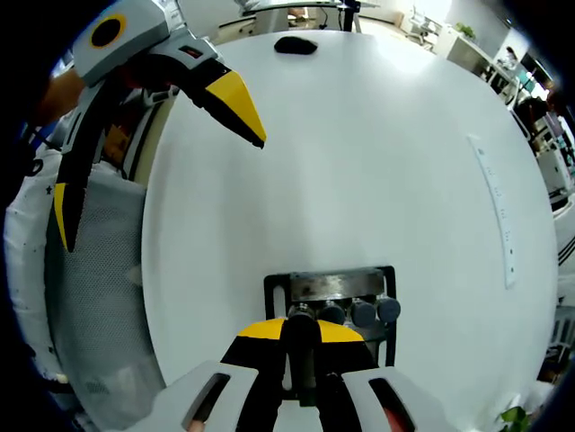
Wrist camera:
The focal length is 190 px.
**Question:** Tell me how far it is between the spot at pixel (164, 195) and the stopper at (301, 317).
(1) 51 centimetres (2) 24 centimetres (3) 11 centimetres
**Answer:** (2)

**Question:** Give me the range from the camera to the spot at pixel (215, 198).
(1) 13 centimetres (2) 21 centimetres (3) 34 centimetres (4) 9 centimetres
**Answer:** (2)

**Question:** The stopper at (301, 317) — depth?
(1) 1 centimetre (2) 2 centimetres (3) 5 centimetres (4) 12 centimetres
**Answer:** (4)

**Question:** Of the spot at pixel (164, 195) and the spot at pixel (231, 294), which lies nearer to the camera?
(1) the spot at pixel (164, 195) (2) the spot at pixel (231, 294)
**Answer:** (2)

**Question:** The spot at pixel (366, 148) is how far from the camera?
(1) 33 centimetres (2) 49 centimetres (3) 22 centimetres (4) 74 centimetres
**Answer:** (3)

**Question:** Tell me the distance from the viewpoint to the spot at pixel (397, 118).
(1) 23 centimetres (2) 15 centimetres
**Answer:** (1)

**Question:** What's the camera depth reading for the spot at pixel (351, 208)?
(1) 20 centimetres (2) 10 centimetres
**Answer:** (1)

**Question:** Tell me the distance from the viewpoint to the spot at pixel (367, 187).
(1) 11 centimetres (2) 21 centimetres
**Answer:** (2)

